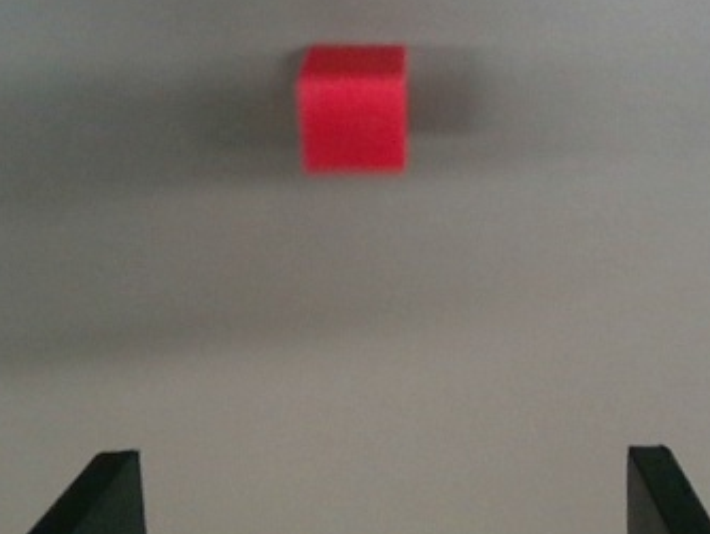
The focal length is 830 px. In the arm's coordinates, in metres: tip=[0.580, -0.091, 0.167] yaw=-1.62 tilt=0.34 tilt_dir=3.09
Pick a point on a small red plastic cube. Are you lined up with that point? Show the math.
Small red plastic cube: at (353, 84)
Where the gripper would land: (404, 168)
Error right in the picture ≈ -0.016 m
Error up in the picture ≈ 0.030 m
Picture right, in the arm's axes = (cos(yaw), sin(yaw)) = (cos(-1.62), sin(-1.62)) = (-0.049, -0.999)
Picture up, in the arm's axes = (-sin(yaw), cos(yaw)) = (0.999, -0.049)
Move = error right * picture right + error up * picture up = -0.016 * (-0.049, -0.999) + 0.030 * (0.999, -0.049) = (0.031, 0.015) m
Target = tip + move = (0.580, -0.091) + (0.031, 0.015) = (0.611, -0.076) m
Length of the move = sqrt(0.031^2 + 0.015^2) = 0.034 m
Lined up (within 0.02 m)? 0.034 >= 0.02, so no
